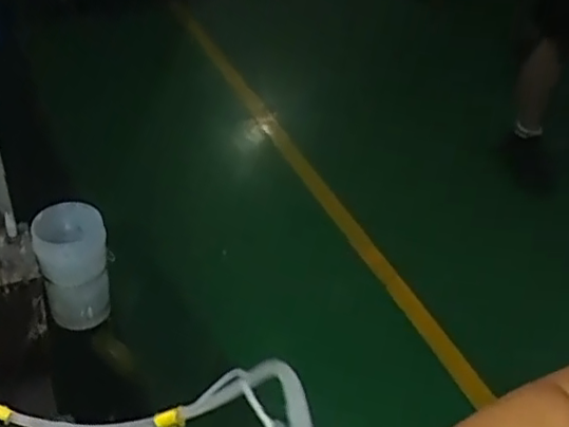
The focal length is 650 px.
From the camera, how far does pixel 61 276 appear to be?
67.9 cm

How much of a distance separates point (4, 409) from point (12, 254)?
289 millimetres

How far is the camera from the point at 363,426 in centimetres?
177.6

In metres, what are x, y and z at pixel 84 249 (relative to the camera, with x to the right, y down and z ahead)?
(-0.212, 0.039, 0.681)

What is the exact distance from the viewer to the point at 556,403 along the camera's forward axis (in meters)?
0.317

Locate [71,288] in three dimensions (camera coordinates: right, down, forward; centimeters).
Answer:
(-22.9, 8.0, 68.7)

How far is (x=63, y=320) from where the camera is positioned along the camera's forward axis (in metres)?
0.720

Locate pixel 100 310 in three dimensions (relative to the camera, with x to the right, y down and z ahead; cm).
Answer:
(-20.5, 10.8, 71.6)

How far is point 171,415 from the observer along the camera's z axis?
1.262 ft

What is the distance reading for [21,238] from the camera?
0.672m

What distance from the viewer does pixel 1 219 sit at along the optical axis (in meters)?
0.668

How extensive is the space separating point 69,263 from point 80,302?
0.168 ft

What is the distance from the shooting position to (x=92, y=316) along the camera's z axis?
0.711m

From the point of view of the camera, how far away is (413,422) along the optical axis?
1.809 m

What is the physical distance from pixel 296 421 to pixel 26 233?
534 millimetres
